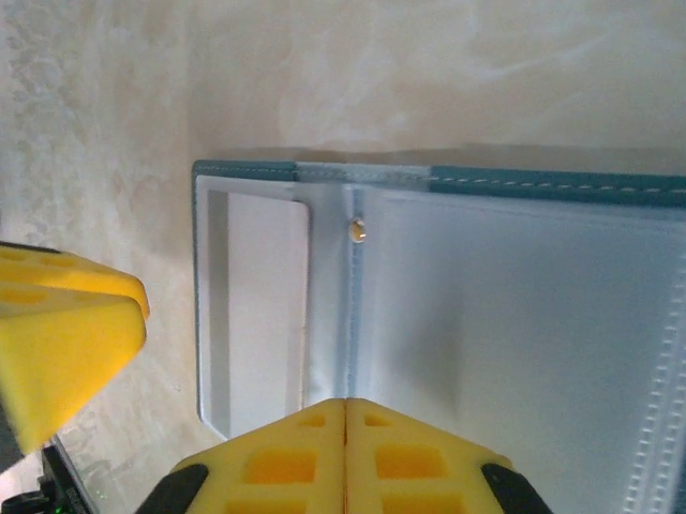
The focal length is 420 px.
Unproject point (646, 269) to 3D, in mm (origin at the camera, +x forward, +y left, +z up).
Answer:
(66, -48, -1)

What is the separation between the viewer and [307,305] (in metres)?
0.119

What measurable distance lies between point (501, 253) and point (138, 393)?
0.741 feet

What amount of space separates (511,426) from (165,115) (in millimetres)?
170

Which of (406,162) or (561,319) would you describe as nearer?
(561,319)

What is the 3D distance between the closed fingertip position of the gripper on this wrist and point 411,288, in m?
0.033

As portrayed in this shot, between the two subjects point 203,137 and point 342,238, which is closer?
point 342,238

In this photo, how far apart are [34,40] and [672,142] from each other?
383 mm

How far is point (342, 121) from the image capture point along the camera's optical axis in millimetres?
109

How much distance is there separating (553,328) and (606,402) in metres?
0.015

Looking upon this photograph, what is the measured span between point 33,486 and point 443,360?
52.7 cm

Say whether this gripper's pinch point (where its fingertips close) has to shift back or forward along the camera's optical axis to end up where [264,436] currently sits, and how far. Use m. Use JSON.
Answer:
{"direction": "back", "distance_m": 0.020}

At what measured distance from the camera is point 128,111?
0.661ft

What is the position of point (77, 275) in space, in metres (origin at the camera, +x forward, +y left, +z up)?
(0.129, 0.082, -0.004)

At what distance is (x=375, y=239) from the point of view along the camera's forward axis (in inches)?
3.95

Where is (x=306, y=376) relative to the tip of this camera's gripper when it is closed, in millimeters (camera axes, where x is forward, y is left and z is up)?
(31, 12, 1)

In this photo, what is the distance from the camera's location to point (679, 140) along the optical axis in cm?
6.3

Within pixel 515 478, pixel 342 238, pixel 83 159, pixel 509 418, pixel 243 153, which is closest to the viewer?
pixel 515 478

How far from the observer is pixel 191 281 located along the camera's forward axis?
17.6 centimetres

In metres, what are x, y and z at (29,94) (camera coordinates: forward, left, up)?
(0.326, 0.246, 0.131)

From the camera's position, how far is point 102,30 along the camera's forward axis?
211 mm

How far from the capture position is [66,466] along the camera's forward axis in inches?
15.21

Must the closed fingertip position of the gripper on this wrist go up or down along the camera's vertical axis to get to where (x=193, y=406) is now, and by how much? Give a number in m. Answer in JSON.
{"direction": "down", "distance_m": 0.030}

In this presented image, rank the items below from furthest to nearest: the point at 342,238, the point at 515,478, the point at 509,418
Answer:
the point at 342,238
the point at 509,418
the point at 515,478

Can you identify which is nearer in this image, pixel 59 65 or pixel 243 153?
pixel 243 153

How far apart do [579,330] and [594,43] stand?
1.91 inches

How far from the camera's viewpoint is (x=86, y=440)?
0.329m
